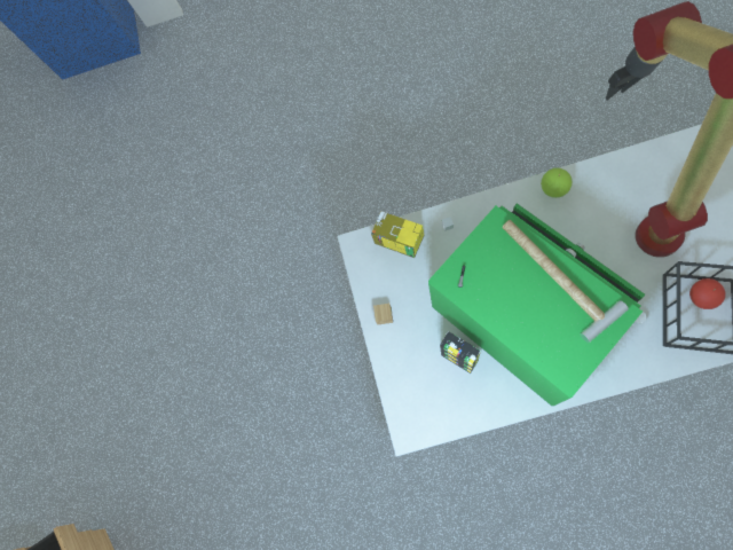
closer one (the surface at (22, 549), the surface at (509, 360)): The surface at (509, 360)
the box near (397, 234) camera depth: 1.51 meters
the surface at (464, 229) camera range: 1.57 meters
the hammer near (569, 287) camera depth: 1.22 meters
